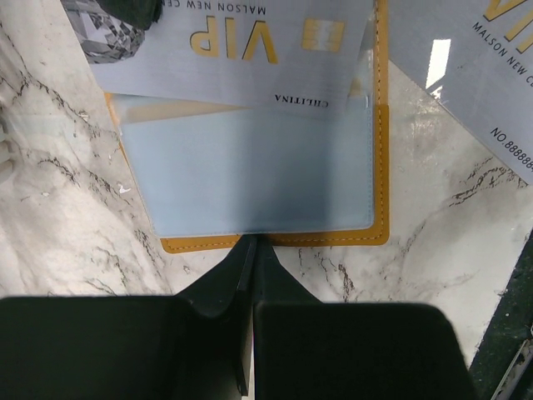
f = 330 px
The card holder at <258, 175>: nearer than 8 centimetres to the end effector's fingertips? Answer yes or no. Yes.
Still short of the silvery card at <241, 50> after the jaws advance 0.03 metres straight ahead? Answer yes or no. No.
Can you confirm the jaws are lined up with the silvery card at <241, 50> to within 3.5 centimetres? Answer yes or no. No.
